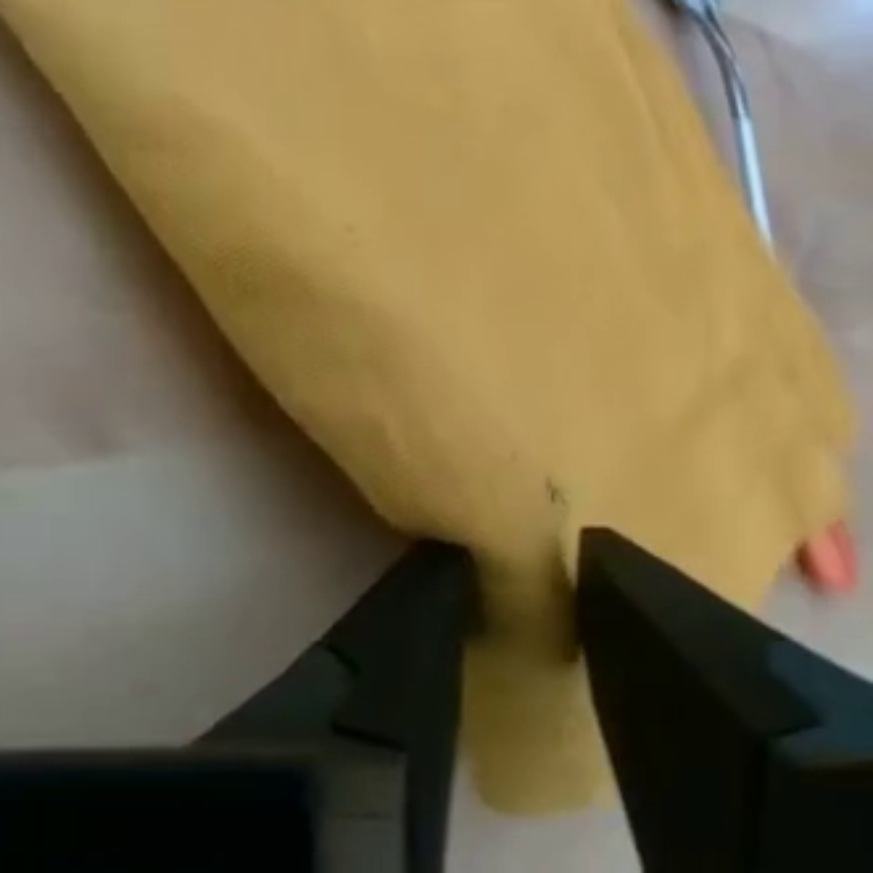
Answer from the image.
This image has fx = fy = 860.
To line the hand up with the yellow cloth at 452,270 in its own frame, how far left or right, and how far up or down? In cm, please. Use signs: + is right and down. [-0.7, -3.3]
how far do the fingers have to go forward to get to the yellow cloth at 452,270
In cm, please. 1.8
